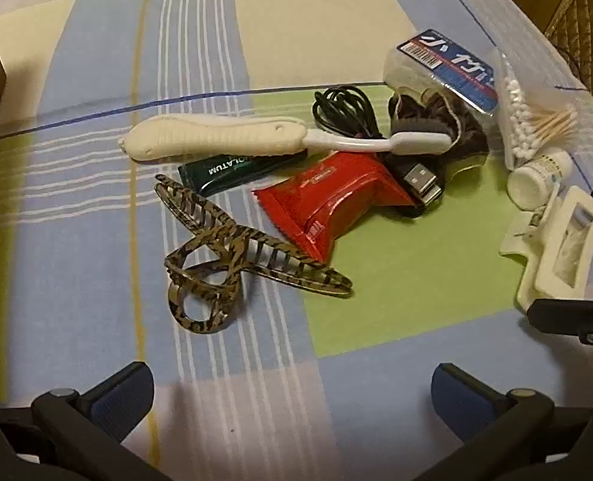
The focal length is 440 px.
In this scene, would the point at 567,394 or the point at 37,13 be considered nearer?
the point at 567,394

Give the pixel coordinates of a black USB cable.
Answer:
(350, 115)

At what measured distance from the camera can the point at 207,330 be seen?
7.32 inches

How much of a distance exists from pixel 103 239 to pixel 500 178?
0.749ft

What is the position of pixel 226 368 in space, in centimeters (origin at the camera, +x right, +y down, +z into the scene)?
(-2.9, 5.4, 18.0)

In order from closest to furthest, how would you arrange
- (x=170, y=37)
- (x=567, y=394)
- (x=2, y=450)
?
(x=2, y=450)
(x=567, y=394)
(x=170, y=37)

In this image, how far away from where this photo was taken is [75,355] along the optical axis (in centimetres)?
17.4

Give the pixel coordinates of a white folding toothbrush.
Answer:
(266, 139)

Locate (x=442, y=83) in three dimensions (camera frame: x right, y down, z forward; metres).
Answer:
(0.090, -0.098, 0.254)

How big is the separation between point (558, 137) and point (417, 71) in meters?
0.101

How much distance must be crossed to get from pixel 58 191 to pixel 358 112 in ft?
0.574

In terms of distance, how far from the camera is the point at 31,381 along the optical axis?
16.5 cm

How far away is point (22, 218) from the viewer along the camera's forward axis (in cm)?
20.6

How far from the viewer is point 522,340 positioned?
19.9cm

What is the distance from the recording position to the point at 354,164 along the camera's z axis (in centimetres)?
21.0

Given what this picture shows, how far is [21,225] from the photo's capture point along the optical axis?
20.4 cm

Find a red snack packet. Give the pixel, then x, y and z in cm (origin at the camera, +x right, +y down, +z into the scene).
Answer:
(338, 204), at (1.9, -1.6, 20.0)

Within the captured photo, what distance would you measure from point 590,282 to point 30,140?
1.142ft

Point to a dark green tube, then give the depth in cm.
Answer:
[236, 171], 22.7 cm

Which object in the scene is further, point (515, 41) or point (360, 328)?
point (515, 41)

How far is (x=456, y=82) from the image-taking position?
25.5 cm
